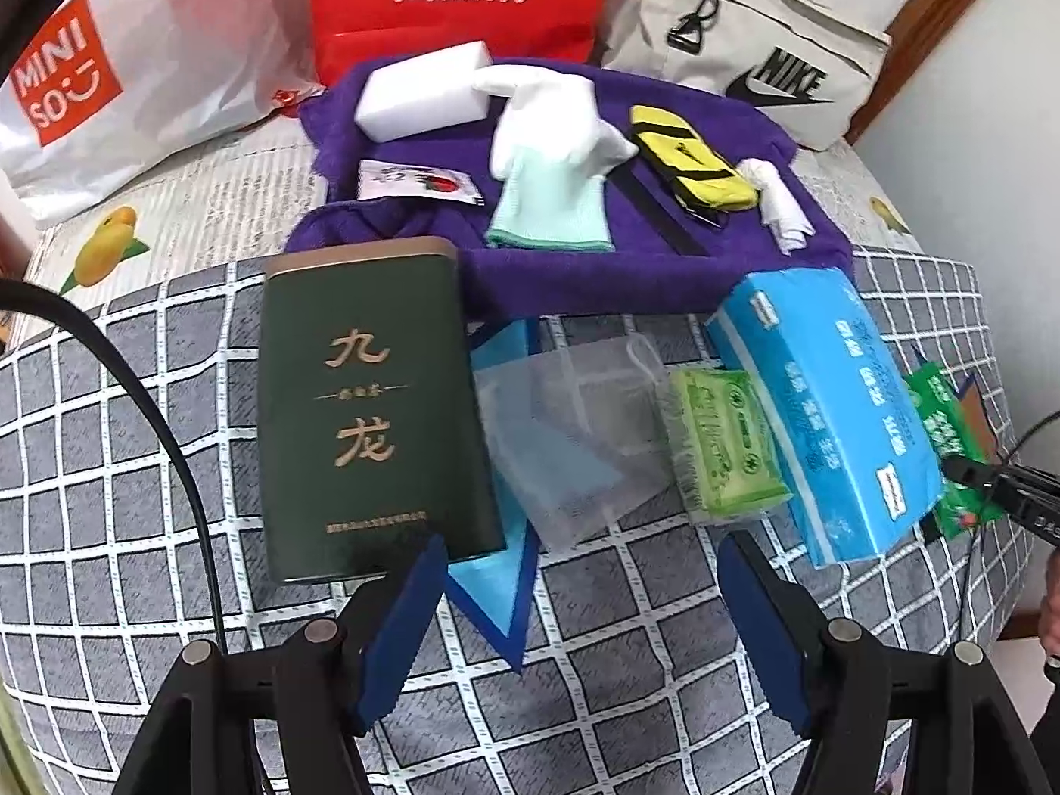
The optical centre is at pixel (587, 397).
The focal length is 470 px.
What translation vector, in millimeters, points from the camera to the yellow pouch? Axes: x right, y down, z forward.
Answer:
(81, -160, 278)
